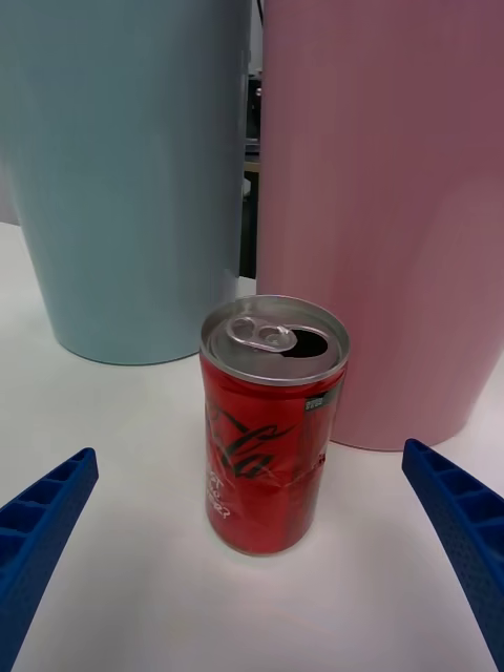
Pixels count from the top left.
The can at (273,419) has a depth from the camera of 13 cm.
Of the light blue bin at (125,179) and the spot at pixel (226,396), the more distant from the viewpoint is the light blue bin at (125,179).
In the comparison between the spot at pixel (373,303) and the spot at pixel (245,286), the closer to the camera is the spot at pixel (373,303).
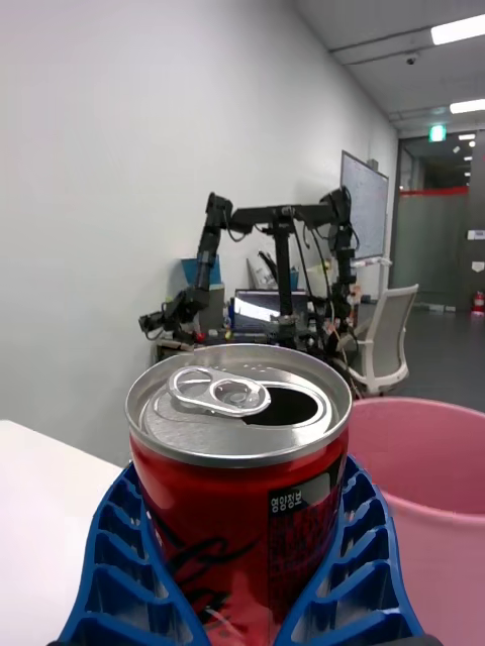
The pink bin at (424,494) has a depth from the camera of 36 cm.
Of the spot at pixel (30,154) and the spot at pixel (215,110), the more distant from the viewpoint is the spot at pixel (215,110).
In the comparison between the spot at pixel (215,183) and the spot at pixel (350,22), the closer to the camera is the spot at pixel (215,183).
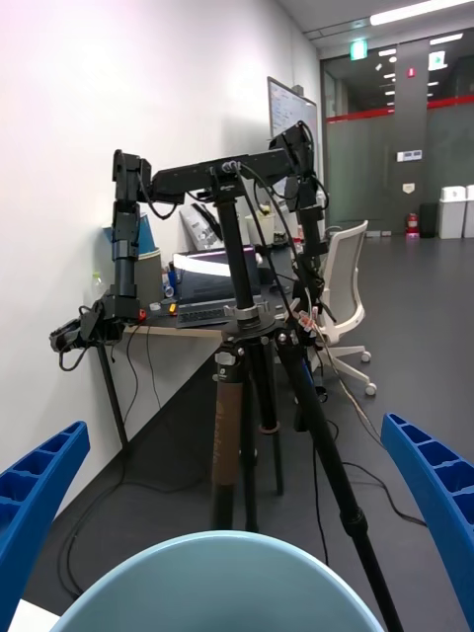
The spot at pixel (212,426) has a depth from the camera of 202 cm.
Of the black tripod at (248,395) and the spot at pixel (260,106), the more distant from the viewpoint is the spot at pixel (260,106).
In the comparison between the spot at pixel (106,470) and the spot at pixel (166,146), the closer to the camera is the spot at pixel (106,470).
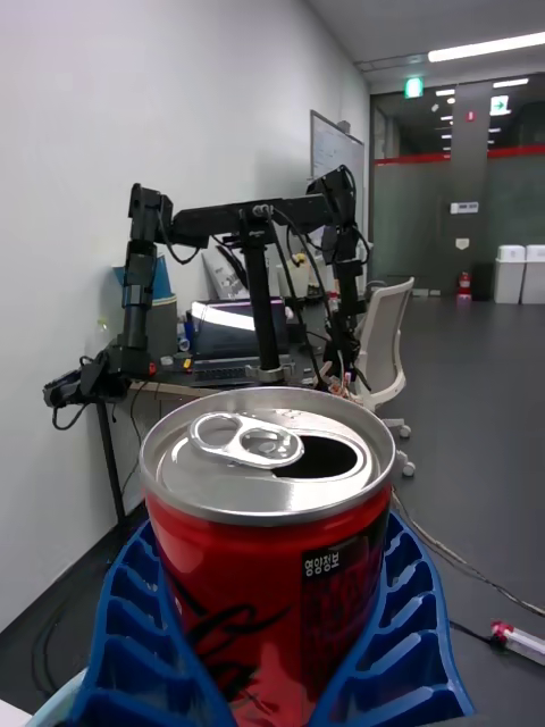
The spot at pixel (510,295) has a depth from the camera of 578 cm.
Of the spot at pixel (165,161) and the spot at pixel (487,42), the more distant from the viewpoint is the spot at pixel (487,42).
In the comparison between the spot at pixel (487,340) and the spot at pixel (201,357), the closer to the camera is the spot at pixel (201,357).
